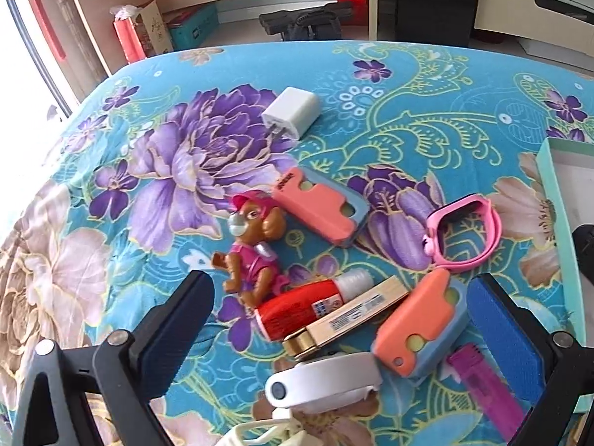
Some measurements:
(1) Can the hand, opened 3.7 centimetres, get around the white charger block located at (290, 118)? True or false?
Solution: false
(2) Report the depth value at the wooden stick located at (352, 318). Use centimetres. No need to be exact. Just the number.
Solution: 16
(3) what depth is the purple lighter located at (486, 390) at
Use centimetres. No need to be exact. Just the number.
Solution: 13
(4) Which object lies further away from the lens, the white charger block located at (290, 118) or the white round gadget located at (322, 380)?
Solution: white charger block
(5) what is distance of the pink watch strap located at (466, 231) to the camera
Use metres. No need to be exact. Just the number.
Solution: 0.21
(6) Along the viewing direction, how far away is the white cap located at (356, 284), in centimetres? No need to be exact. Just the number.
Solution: 18
